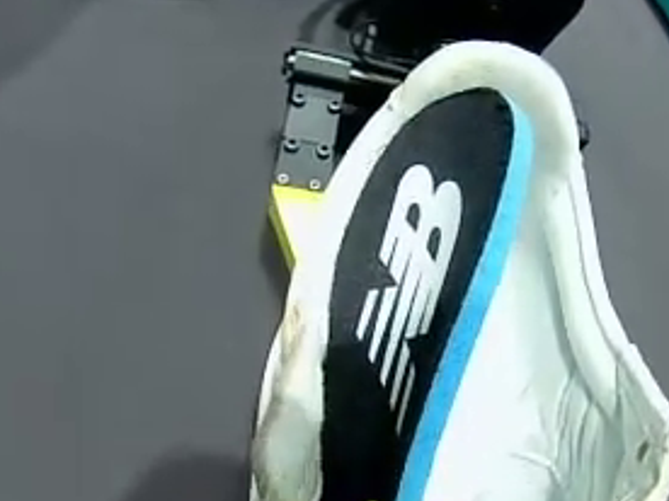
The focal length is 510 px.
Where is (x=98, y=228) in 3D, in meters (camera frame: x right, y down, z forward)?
(-0.110, -0.013, 0.221)

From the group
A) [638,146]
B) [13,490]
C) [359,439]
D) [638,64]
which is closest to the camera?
[359,439]

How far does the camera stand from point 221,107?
260mm

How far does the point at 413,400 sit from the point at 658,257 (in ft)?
0.705

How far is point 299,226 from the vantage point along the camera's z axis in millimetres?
172

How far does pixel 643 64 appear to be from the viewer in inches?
12.98

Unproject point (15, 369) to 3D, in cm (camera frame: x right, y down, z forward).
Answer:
(-13.9, 4.5, 18.7)

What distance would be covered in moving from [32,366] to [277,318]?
110 mm

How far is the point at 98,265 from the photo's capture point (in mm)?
213

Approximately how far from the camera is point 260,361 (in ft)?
0.653

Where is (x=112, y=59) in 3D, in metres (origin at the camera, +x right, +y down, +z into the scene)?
(-0.134, -0.117, 0.274)

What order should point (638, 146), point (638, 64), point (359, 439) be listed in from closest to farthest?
point (359, 439) < point (638, 146) < point (638, 64)

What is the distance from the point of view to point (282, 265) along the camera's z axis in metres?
0.220

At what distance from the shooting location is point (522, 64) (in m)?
0.122

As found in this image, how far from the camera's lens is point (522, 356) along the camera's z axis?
140 mm

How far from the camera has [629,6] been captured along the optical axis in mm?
374

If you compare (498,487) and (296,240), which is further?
(296,240)

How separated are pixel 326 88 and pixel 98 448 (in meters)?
0.166

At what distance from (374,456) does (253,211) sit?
0.147 m

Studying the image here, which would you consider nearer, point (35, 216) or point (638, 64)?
point (35, 216)

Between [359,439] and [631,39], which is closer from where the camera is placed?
[359,439]

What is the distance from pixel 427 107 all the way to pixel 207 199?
0.425ft

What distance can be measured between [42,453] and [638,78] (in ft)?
1.397
